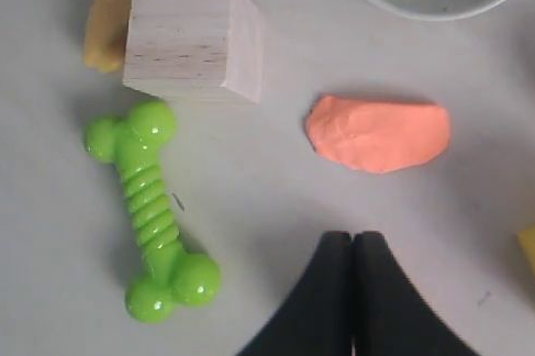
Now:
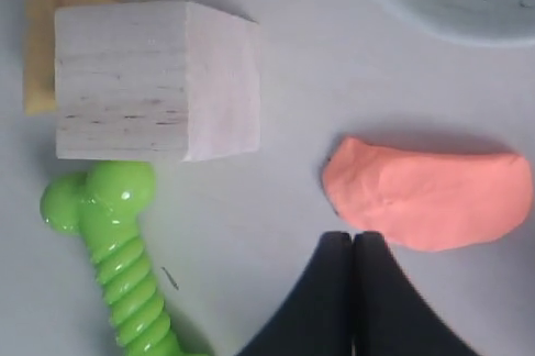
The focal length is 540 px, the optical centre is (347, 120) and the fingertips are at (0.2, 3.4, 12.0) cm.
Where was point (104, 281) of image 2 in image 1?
[130, 195]
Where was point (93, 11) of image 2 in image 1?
out of view
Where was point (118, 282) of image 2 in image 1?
[140, 196]
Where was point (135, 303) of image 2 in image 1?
[153, 212]
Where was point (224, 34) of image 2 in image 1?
[248, 14]
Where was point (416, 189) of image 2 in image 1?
[372, 127]
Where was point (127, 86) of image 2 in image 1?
[184, 36]
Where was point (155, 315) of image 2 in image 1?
[168, 223]
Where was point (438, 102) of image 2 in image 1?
[389, 71]
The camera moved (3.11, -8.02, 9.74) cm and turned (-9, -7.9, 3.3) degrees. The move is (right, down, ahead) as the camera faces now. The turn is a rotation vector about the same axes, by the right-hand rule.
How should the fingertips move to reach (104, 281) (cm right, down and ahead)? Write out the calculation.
In image 1: (130, 195)
Lens distortion: small
Corrected for the turn = (130, 195) rotated by (9, 7.9, -3.3) degrees = (216, 118)
Shift in y = 118 - 281 = -163 px
Pixels from centre = 118 - 120 = -2 px
Depth = (focal length * move down - pixels from centre * move ahead) / shift = (540 * (-8.02) - (-2) * 9.74) / (-163) = (-4330.8 - (-19.48)) / (-163) = -4311.32 / (-163) = 26.4 cm
Right of the camera ≈ -11.7 cm
Down from the camera ≈ 7.8 cm
Offset = (right, down, depth) - fingertips = (-11.7, 7.8, 26.4) - (0.2, 3.4, 12.0) = (-11.9, 4.4, 14.4) cm
Between the fingers? no
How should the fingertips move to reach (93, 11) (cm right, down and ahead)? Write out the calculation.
In image 1: out of view, so can't triangulate
Depth by eye ≈ 21.7 cm
Right of the camera = (x - centre x) * depth / focal length = (93 - 347) * 21.7 / 540 = -10.2 cm
Down from the camera = (y - centre y) * depth / focal length = (11 - 120) * 21.7 / 540 = -4.4 cm
Offset = (right, down, depth) - fingertips = (-10.2, -4.4, 21.7) - (0.2, 3.4, 12.0) = (-10.4, -7.8, 9.7) cm
Between the fingers? no
